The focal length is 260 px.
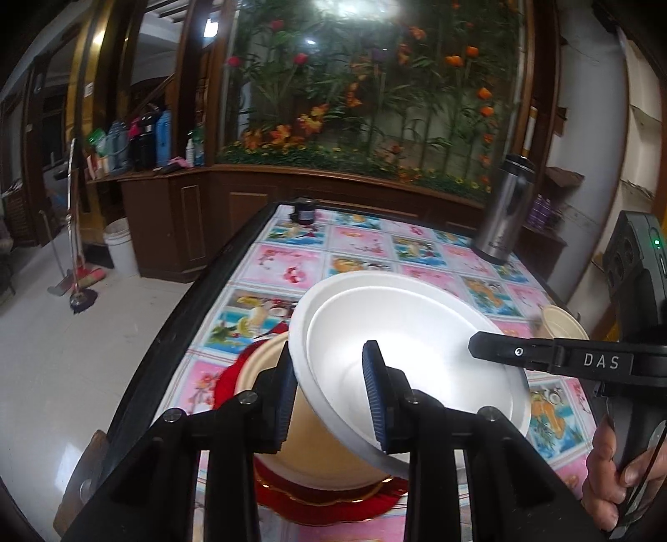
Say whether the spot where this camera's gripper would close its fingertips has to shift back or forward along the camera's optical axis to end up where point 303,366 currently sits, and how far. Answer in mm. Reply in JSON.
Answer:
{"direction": "back", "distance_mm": 30}

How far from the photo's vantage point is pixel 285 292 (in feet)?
1.31

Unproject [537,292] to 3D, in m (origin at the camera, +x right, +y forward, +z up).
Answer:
(0.548, 0.527, -0.031)

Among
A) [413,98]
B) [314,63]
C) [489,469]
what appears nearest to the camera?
[489,469]

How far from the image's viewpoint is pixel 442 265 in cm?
55.4

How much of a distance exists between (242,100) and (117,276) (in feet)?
4.89

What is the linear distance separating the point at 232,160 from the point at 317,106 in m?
0.55

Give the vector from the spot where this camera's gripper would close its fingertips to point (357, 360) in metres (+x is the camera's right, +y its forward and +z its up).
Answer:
(0.015, 0.022, -0.015)

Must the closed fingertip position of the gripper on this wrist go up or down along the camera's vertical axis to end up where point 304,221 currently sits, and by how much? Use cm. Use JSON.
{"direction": "up", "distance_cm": 18.2}

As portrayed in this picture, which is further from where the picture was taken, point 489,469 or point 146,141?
point 146,141

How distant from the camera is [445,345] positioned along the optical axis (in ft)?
0.57

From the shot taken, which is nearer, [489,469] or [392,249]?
[489,469]

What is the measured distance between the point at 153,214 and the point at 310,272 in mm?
1327

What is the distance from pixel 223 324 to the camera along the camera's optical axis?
1.061 ft

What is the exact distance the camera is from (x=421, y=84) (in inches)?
40.33

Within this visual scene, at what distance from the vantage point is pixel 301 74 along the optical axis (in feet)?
3.34

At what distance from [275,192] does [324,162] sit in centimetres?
31.5

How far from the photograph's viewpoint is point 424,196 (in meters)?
1.31

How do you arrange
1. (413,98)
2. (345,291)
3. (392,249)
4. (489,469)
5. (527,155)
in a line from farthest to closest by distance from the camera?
1. (527,155)
2. (413,98)
3. (392,249)
4. (345,291)
5. (489,469)

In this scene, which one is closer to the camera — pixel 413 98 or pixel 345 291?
pixel 345 291

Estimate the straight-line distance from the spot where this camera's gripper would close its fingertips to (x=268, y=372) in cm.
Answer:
4.3

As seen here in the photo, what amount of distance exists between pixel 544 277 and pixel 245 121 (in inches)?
87.80

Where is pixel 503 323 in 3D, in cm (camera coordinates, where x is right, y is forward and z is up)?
(32.4, 40.4, -8.1)

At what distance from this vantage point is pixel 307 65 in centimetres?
98.4

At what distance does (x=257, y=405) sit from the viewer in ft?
0.25

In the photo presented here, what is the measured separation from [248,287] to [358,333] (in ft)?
0.92

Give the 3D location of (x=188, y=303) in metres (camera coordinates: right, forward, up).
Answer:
(-0.218, 0.341, -0.034)
